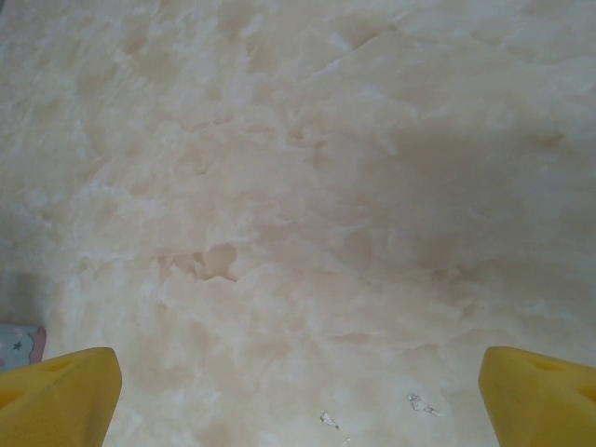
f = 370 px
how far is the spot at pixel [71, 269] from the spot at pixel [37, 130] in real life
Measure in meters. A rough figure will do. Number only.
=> 0.20
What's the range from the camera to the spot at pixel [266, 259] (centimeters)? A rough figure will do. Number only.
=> 25
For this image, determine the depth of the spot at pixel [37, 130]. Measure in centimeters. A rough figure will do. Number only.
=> 43
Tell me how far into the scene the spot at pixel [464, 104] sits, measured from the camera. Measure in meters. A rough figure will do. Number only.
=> 0.22
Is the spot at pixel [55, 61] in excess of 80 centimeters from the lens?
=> No
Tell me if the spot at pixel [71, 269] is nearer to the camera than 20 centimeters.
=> No
